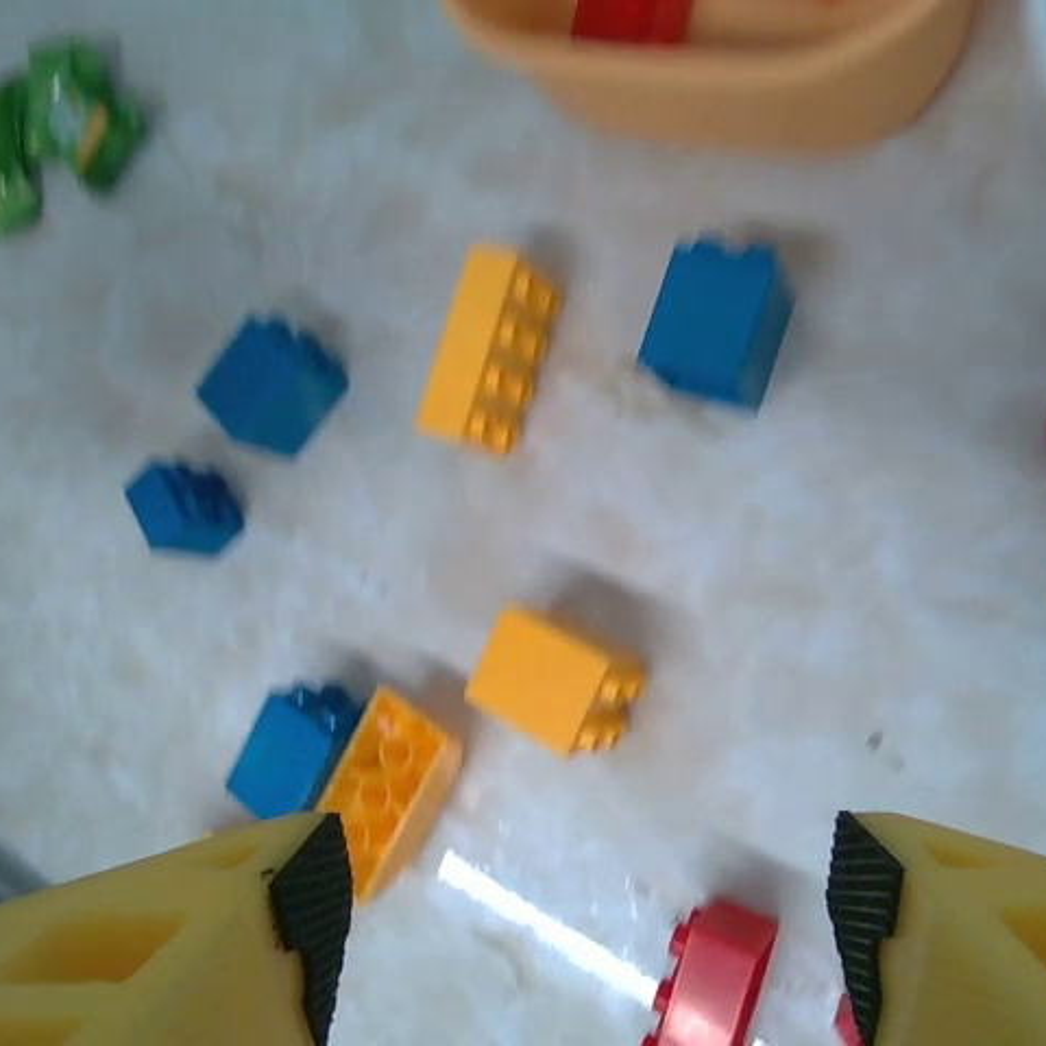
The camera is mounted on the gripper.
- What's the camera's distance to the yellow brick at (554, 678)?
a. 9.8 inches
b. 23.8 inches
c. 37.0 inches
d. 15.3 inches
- a
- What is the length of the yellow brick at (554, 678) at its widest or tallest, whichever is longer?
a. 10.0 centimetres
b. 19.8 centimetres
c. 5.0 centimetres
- c
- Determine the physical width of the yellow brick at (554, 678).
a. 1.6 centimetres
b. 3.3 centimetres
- b
